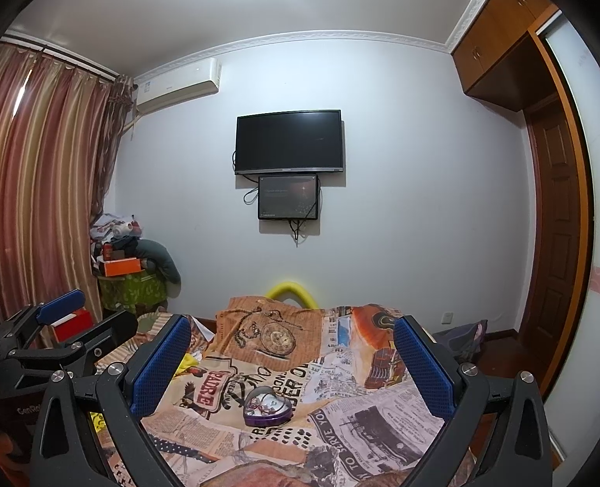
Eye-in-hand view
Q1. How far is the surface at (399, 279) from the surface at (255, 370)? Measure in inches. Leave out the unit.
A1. 48

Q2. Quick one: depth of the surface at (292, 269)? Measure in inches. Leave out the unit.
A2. 65

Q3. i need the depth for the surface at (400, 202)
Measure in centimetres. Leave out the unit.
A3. 151

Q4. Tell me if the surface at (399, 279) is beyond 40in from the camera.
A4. Yes.

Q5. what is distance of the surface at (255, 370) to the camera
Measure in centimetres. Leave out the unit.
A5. 65

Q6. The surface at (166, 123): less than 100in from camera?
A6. Yes.

